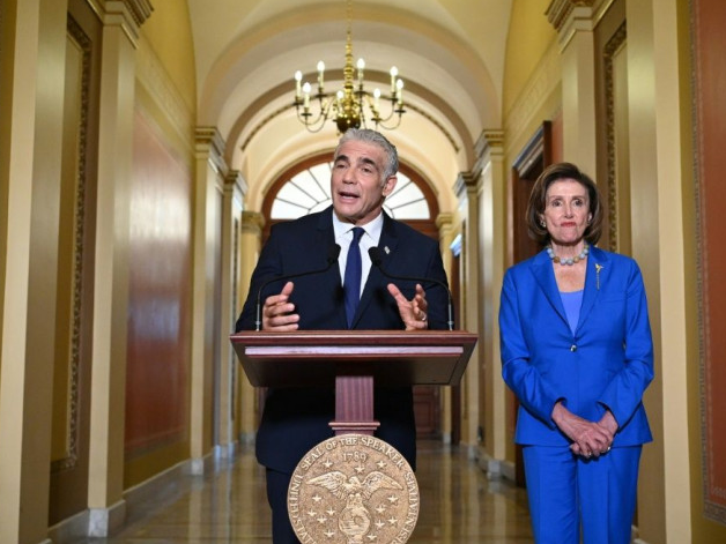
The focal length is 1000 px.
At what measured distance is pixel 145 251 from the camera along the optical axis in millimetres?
8070

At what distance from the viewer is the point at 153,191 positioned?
8436 mm

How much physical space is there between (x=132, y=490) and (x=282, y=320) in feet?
19.3

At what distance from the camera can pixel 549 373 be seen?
266 centimetres

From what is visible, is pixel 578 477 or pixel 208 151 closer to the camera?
pixel 578 477

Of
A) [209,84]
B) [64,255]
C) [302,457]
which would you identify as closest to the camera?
[302,457]

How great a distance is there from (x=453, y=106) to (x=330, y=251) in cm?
1096

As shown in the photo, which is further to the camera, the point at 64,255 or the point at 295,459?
the point at 64,255

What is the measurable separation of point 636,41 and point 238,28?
6213 millimetres

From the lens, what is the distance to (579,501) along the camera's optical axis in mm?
2580

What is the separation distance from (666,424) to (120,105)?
421 centimetres

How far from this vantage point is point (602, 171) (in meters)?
6.32

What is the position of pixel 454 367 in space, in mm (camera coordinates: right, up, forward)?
(212, -222, 2308)

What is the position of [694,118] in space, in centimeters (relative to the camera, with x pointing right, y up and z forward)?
(152, 71, 456)

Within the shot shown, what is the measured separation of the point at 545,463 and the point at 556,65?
5693 mm

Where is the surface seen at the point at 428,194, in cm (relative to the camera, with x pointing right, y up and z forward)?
(118, 140, 1801)

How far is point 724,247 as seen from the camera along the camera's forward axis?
4231mm

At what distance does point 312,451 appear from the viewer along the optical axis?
2132mm

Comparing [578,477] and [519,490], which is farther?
[519,490]

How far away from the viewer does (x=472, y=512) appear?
7.46 metres

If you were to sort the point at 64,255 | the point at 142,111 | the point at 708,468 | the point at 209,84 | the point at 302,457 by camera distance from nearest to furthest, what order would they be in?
the point at 302,457 → the point at 708,468 → the point at 64,255 → the point at 142,111 → the point at 209,84

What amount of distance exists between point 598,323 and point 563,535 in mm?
558

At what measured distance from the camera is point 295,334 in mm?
2113
